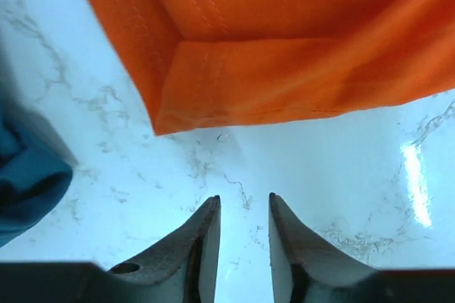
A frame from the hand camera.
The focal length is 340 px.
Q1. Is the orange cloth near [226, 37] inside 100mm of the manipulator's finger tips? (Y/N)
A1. Y

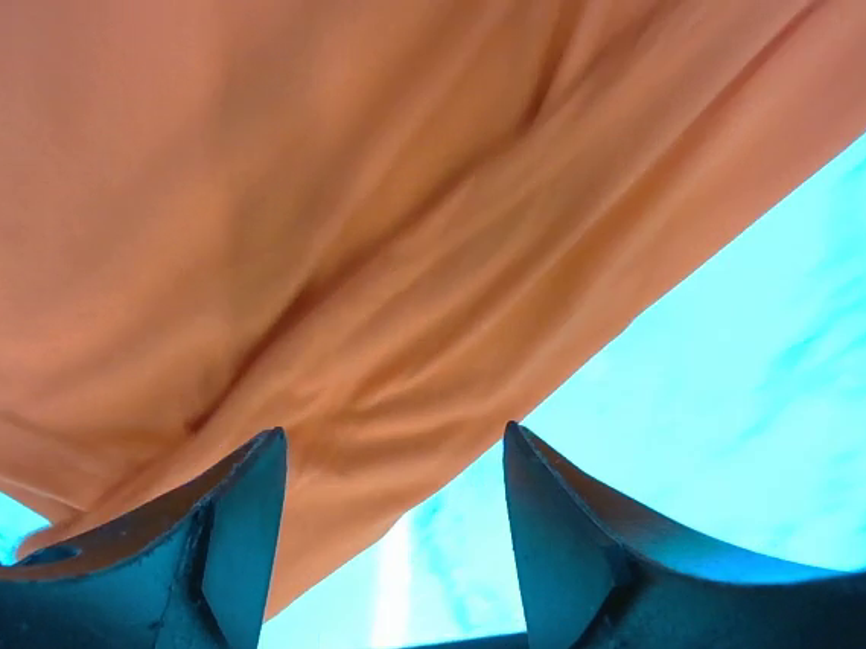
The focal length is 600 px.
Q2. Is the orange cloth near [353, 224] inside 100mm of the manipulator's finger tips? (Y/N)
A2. Y

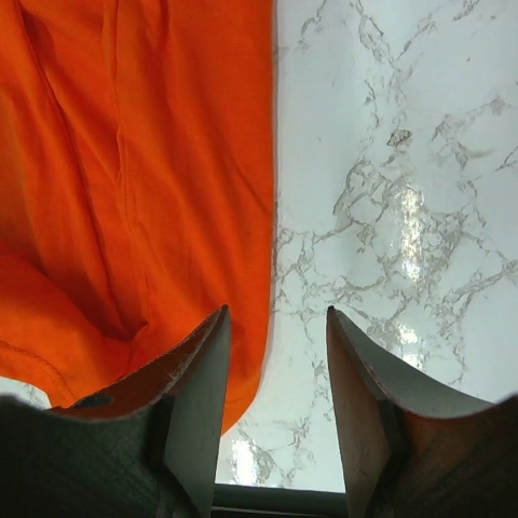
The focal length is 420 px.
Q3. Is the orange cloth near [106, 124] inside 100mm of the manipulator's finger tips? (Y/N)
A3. N

